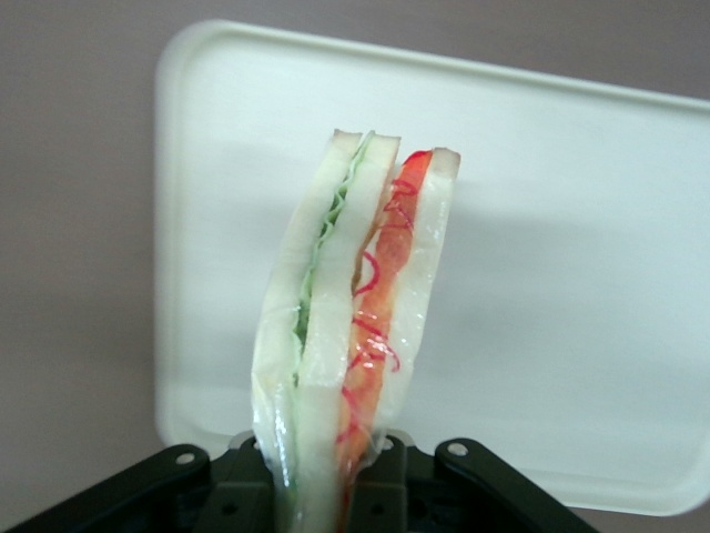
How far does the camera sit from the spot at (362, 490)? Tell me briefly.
I'd estimate 3.6 inches.

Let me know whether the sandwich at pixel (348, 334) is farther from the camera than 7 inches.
no

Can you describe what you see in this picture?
Your black gripper is at a sandwich in clear wrapping with green and orange-red fillings, above a white tray on a greyish surface.

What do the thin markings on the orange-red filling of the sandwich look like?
Squiggly pinkish-red strands

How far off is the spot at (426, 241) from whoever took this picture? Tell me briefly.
5.3 inches or so.

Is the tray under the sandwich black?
No, the tray is white.

